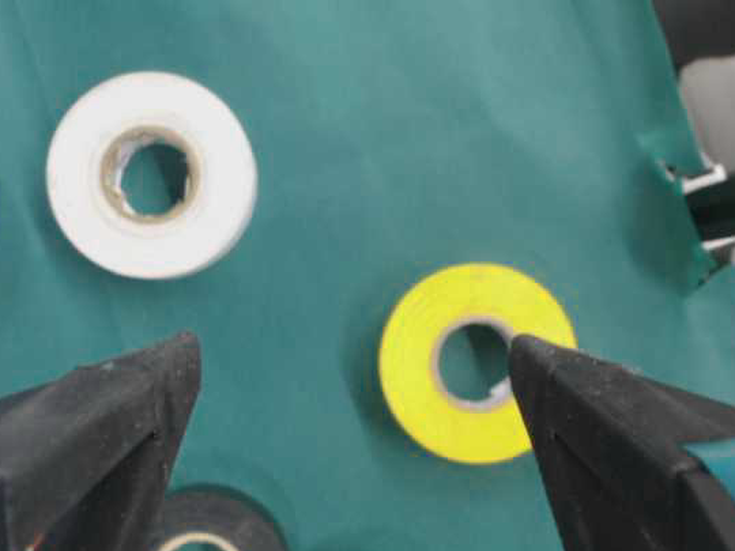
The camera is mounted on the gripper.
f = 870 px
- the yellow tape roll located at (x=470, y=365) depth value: 34.3 centimeters
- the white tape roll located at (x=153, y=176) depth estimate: 34.1 centimeters
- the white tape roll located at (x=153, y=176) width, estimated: 7.8 centimeters
